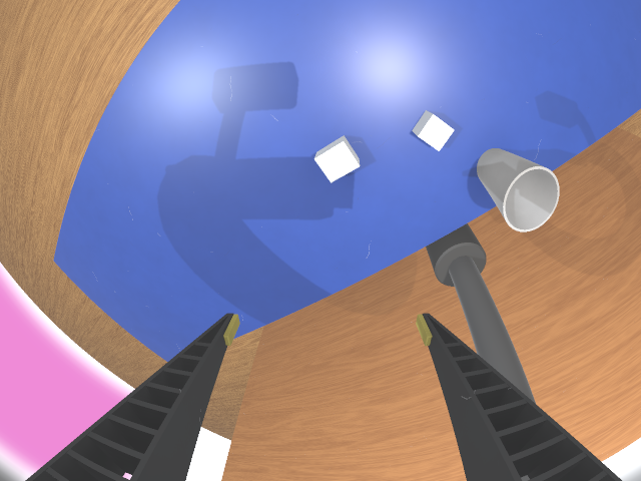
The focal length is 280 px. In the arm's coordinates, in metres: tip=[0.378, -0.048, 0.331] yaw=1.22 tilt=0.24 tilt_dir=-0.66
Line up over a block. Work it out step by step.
Block: pixel (337, 159)
Spot straight below the gripper: (342, 156)
Error right in the picture: about -0.006 m
Error up in the picture: about -0.004 m
Picture right, in the arm's axes = (cos(yaw), sin(yaw)) = (cos(1.22), sin(1.22)) = (0.344, 0.939)
Picture up, in the arm's axes = (-sin(yaw), cos(yaw)) = (-0.939, 0.344)
Move = error right * picture right + error up * picture up = -0.006 * (0.344, 0.939) + (-0.004) * (-0.939, 0.344) = (0.002, -0.007) m
Goal = tip + move = (0.378, -0.048) + (0.002, -0.007) = (0.380, -0.055) m
Distance to move = sqrt(0.002^2 + (-0.007)^2) = 0.007 m
Lined up before moving (within 0.02 m)? 0.007 < 0.02, so yes
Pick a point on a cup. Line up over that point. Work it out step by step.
Cup: pixel (526, 192)
Spot straight below the gripper: (342, 156)
Error right in the picture: about 0.241 m
Error up in the picture: about -0.019 m
Picture right, in the arm's axes = (cos(yaw), sin(yaw)) = (cos(1.22), sin(1.22)) = (0.344, 0.939)
Picture up, in the arm's axes = (-sin(yaw), cos(yaw)) = (-0.939, 0.344)
Move = error right * picture right + error up * picture up = 0.241 * (0.344, 0.939) + (-0.019) * (-0.939, 0.344) = (0.101, 0.220) m
Goal = tip + move = (0.378, -0.048) + (0.101, 0.220) = (0.479, 0.172) m
Distance to move = sqrt(0.101^2 + 0.220^2) = 0.242 m
Lined up before moving (within 0.02 m)? 0.242 >= 0.02, so no
